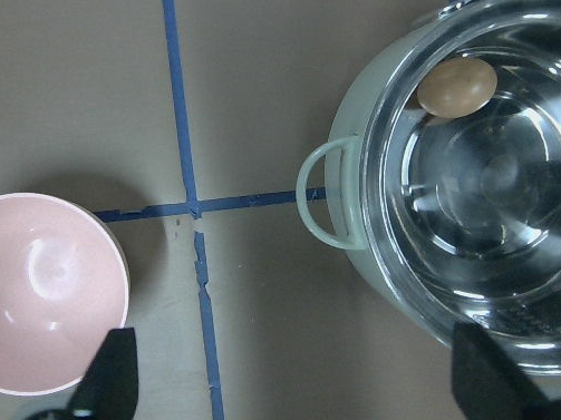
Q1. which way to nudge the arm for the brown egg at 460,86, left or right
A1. It's right for the brown egg at 460,86.

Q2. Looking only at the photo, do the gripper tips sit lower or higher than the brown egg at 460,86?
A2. In the photo, the gripper tips appear lower than the brown egg at 460,86.

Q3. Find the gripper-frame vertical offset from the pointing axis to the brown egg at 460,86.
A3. The gripper should go 8.4 centimeters up.

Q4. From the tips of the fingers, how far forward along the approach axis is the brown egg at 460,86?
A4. It's 23.5 centimeters.

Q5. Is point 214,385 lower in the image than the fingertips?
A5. Yes.

